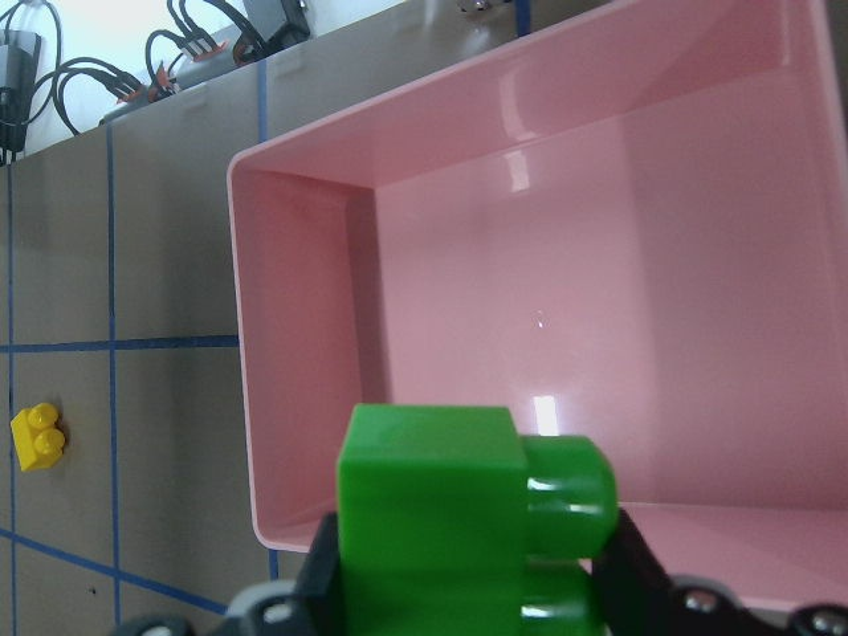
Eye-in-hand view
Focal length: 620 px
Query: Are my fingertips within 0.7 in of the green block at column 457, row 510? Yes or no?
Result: No.
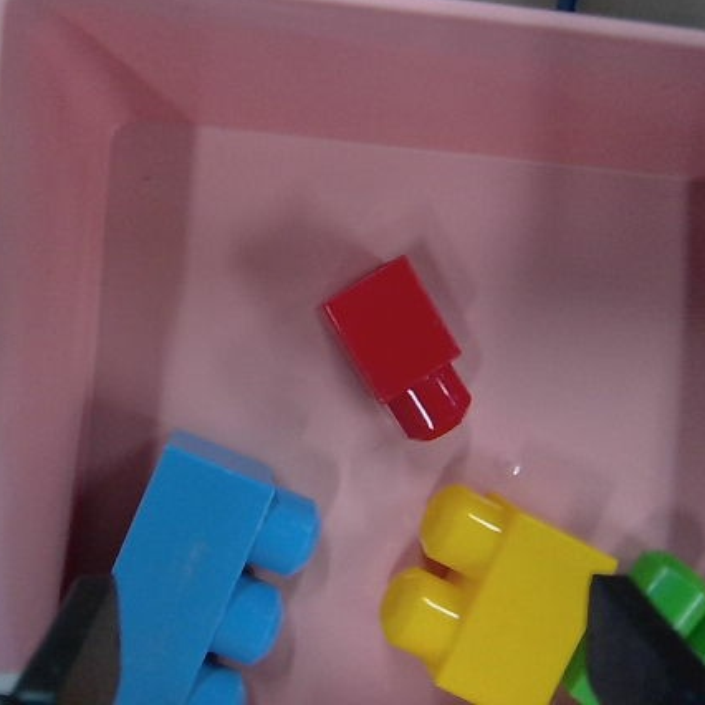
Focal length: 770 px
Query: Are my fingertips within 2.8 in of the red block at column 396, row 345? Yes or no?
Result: No.
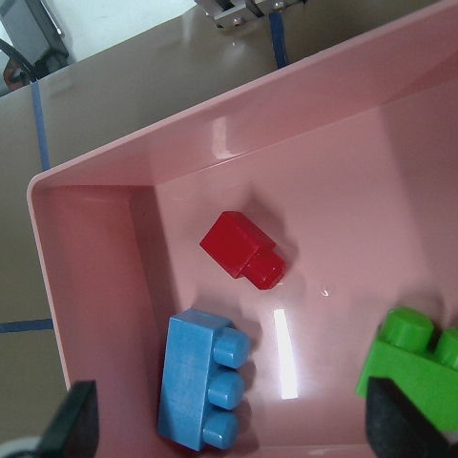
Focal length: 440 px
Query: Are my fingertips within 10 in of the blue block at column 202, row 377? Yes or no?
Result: Yes.
